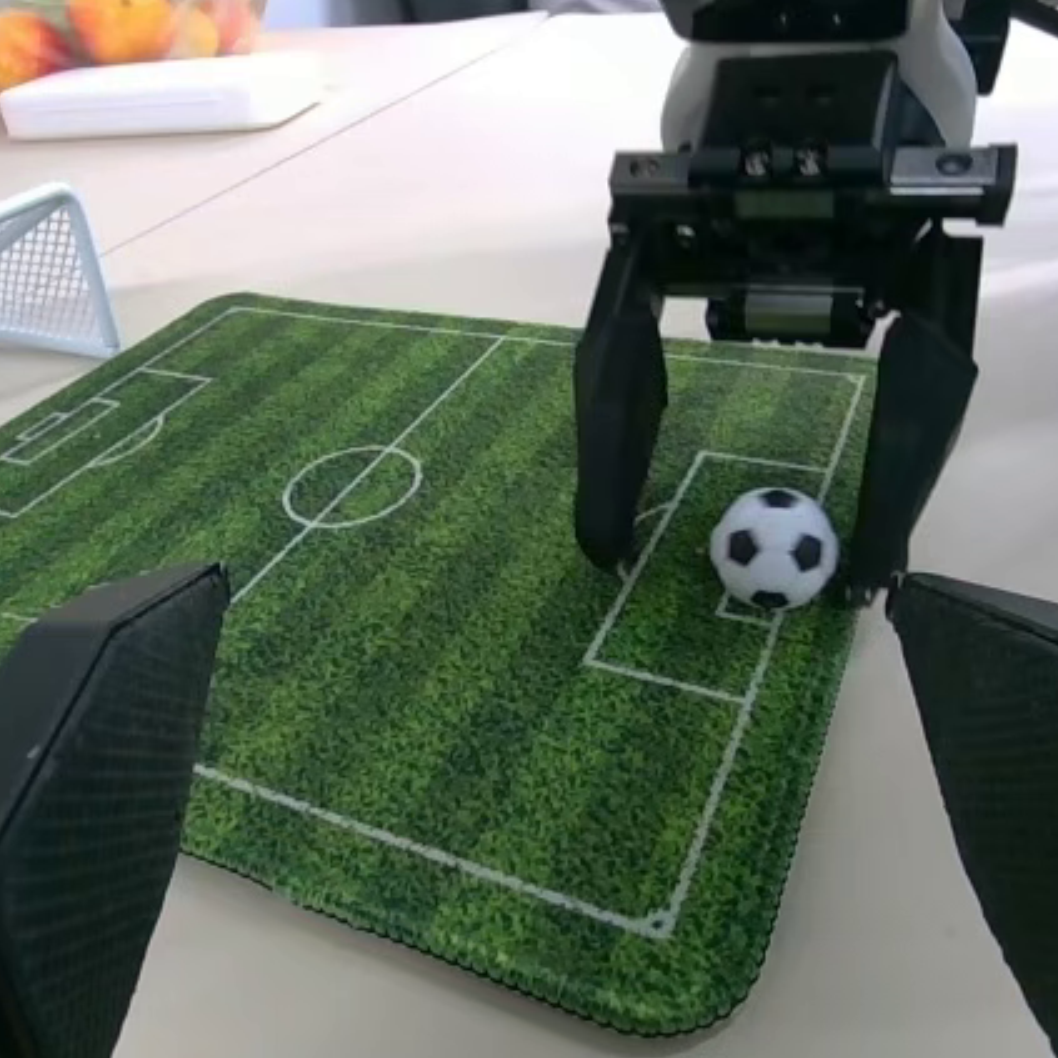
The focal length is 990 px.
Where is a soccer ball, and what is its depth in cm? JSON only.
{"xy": [776, 549], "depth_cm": 18.4}
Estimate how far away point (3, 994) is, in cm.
6.1
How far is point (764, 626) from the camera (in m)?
0.18
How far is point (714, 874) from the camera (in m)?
0.14
